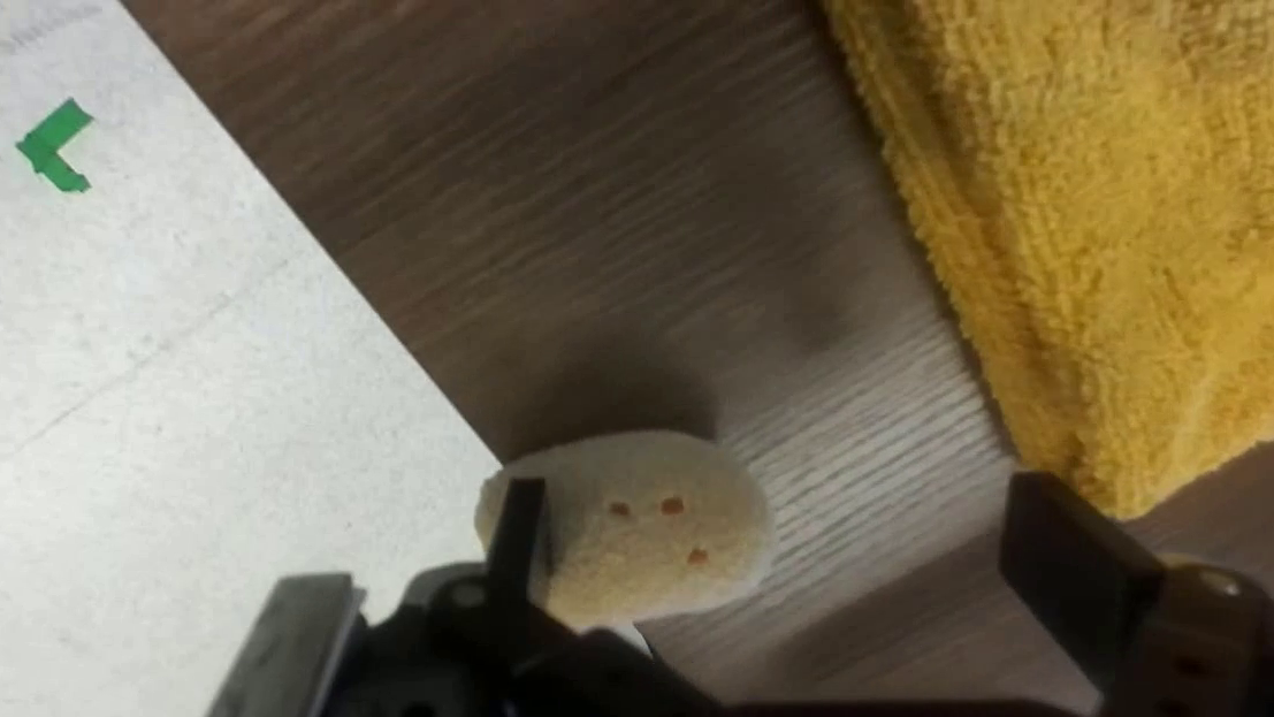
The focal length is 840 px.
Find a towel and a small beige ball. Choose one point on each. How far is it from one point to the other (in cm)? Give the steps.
Towel: pixel (1143, 230), depth ≈ 17.1 cm
Small beige ball: pixel (647, 528), depth ≈ 16.1 cm
Difference in the image plane ≈ 11.7 cm
Depth difference = 17.1 - 16.1 = 1.0 cm
Total distance = √(difference in the image plane² + depth difference²) = √(11.7² + 1.0²) = 11.7 cm
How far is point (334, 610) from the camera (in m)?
0.11
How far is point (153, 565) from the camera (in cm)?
94.7
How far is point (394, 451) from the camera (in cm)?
93.2
